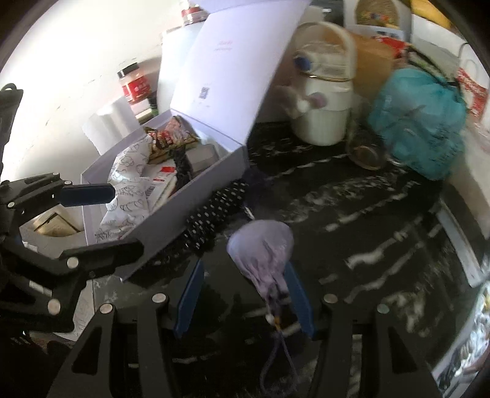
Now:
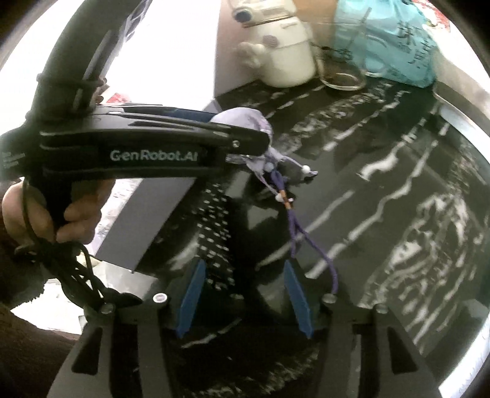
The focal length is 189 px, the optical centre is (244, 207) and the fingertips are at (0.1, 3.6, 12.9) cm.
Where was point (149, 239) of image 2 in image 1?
[147, 257]
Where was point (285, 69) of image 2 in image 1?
[319, 129]
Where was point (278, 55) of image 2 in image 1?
[317, 114]
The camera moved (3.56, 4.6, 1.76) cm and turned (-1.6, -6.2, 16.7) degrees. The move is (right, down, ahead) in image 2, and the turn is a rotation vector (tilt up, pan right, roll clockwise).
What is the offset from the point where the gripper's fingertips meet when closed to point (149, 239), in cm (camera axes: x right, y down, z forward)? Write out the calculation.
Same point in image 1: (147, 257)
Lens distortion: noticeable, but triangulation still works here
Without the rotation = (147, 257) rotated by (1.6, 6.2, -16.7) degrees = (188, 271)
Shift in x = 188 - 149 = 39 px
Pixels from centre = 188 - 244 = -56 px
Depth = (focal length · move right - pixels from centre · move ahead) / shift = (189 · 3.56 - (-56) · 1.76) / 39 = (672.84 - (-98.56)) / 39 = 771.4 / 39 = 19.8 cm
Right of the camera ≈ -11.1 cm
Down from the camera ≈ 3.8 cm
From the fingertips = (right, down, depth) - fingertips = (-11.1, 3.8, 19.8) - (0.1, 3.6, 12.9) = (-11.2, 0.2, 6.9) cm
Between the fingers? no
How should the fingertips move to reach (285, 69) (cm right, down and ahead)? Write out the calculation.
Same point in image 1: (319, 129)
Lens distortion: too large to triangulate
Estimated depth ≈ 21.1 cm
Right of the camera ≈ 5.8 cm
Down from the camera ≈ -19.7 cm
From the fingertips = (right, down, depth) - fingertips = (5.8, -19.7, 21.1) - (0.1, 3.6, 12.9) = (5.7, -23.3, 8.2) cm
Between the fingers? no
